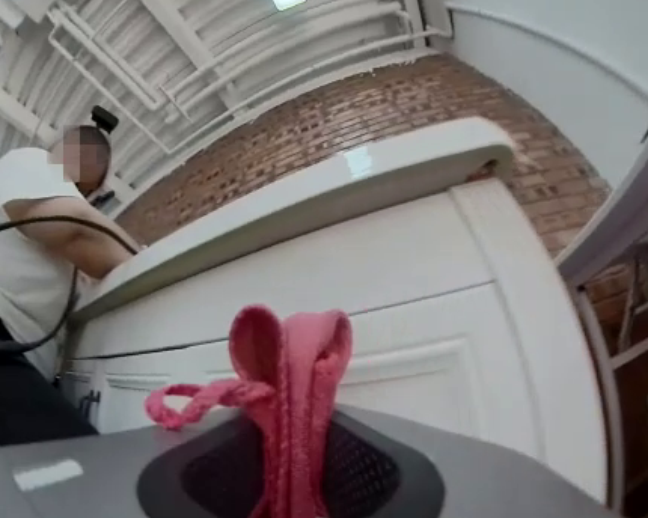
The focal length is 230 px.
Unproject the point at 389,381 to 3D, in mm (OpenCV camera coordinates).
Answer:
(46, 81, 139)

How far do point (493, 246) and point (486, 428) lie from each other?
0.413 ft

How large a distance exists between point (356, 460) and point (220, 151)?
1982 mm

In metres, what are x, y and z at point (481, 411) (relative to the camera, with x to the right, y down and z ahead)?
(0.100, 0.090, 0.109)

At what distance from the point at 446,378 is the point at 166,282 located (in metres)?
0.327

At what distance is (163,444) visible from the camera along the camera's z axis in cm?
4.2

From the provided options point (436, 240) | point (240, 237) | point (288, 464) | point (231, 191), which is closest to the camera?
point (288, 464)

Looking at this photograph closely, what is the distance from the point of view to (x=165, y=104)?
156.5 cm

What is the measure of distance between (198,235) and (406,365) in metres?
0.234

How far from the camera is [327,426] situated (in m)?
0.076

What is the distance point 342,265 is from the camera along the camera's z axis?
193mm

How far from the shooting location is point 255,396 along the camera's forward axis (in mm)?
68

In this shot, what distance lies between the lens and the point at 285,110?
1.564 m

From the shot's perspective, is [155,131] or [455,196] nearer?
[455,196]

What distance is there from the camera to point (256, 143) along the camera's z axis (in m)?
1.435

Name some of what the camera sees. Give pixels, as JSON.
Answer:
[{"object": "slatted ceiling", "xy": [324, 14]}]

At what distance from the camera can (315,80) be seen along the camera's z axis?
1.664 meters
